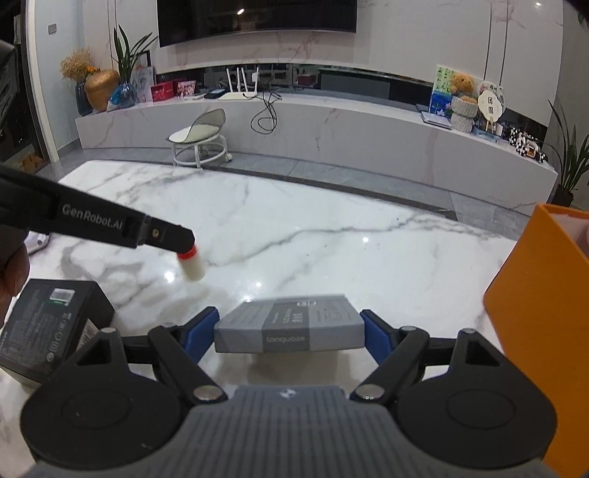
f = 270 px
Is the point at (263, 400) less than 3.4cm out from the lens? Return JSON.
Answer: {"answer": false}
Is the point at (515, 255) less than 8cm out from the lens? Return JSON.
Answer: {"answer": false}
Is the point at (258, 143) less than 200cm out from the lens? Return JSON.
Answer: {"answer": true}
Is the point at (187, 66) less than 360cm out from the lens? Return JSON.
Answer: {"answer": true}
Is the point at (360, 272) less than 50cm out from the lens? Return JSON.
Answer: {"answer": true}
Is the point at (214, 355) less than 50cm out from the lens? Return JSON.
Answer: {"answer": true}
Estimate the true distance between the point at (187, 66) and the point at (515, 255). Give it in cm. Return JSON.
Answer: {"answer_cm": 194.6}
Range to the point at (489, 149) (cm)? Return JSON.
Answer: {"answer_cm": 98.4}
